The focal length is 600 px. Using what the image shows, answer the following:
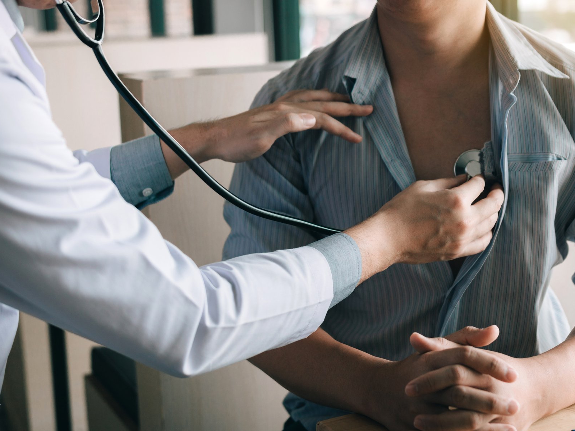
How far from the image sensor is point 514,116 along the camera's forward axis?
0.99 metres

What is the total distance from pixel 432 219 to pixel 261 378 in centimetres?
82

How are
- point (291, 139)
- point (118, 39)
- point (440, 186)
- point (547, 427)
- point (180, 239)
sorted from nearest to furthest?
point (547, 427) → point (440, 186) → point (291, 139) → point (180, 239) → point (118, 39)

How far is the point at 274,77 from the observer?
124cm

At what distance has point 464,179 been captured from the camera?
98 centimetres

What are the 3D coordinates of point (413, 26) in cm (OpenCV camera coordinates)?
(21, -32, 101)

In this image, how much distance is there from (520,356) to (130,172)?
0.78 meters

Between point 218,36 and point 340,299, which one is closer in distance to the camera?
point 340,299

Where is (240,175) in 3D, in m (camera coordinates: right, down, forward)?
(-0.09, -0.08, 1.13)

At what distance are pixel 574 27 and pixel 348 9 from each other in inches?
78.2

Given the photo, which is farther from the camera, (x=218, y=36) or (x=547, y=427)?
(x=218, y=36)

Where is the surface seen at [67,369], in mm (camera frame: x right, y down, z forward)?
(-827, 580, 2228)

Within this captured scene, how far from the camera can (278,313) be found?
0.71m

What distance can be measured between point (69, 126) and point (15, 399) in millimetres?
1186

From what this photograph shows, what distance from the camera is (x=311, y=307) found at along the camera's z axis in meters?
0.74

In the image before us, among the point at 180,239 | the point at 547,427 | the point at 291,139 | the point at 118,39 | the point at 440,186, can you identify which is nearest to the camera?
the point at 547,427

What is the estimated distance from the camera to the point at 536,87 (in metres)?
0.99

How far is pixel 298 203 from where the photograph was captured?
1099mm

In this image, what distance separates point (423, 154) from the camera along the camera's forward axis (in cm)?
105

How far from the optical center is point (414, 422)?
2.50 feet

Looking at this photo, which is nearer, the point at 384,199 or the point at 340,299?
the point at 340,299

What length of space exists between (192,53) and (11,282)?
2056 mm

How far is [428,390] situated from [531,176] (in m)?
0.42
